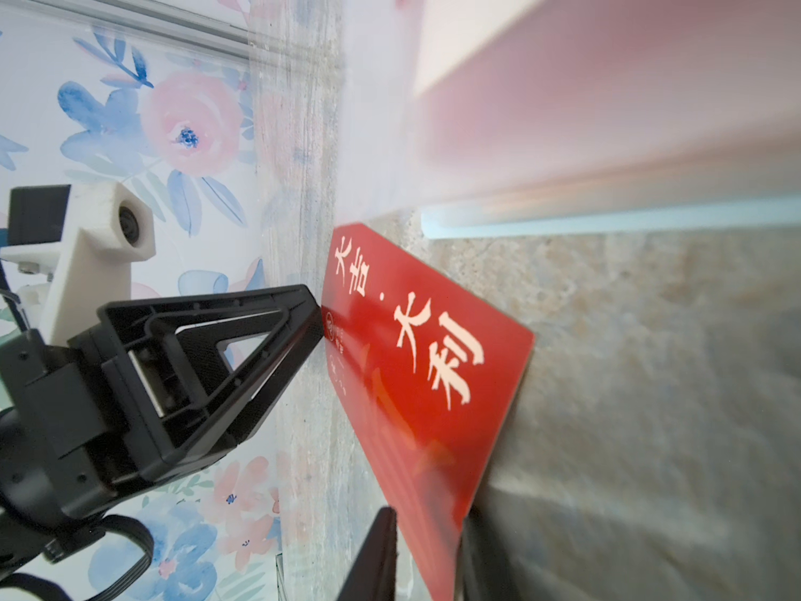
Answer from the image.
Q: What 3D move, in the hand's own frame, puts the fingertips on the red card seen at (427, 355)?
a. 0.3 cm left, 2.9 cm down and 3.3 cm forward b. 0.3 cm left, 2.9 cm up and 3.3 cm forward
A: b. 0.3 cm left, 2.9 cm up and 3.3 cm forward
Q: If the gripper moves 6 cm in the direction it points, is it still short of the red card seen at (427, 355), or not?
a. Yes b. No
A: b. No
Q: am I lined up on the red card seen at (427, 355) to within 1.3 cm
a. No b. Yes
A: a. No
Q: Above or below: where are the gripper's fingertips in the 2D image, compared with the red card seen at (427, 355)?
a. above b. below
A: b. below
